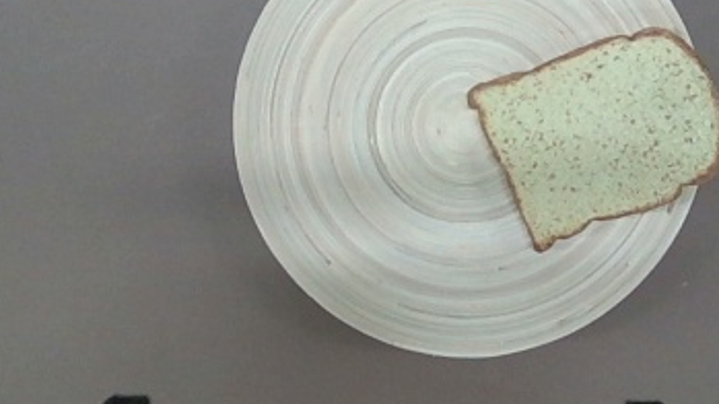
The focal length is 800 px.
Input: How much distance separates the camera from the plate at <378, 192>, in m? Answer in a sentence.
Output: Looking through the camera, the plate at <378, 192> is about 0.54m away.
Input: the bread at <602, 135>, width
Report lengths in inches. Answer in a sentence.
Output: From the image, the width of the bread at <602, 135> is estimated at 6in.
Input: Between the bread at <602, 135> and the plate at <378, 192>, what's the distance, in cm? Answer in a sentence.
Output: A string stretched from the bread at <602, 135> to the plate at <378, 192> would measure 15cm.
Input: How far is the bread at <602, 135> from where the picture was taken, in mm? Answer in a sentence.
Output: Measured from the camera, the bread at <602, 135> is 499mm away.
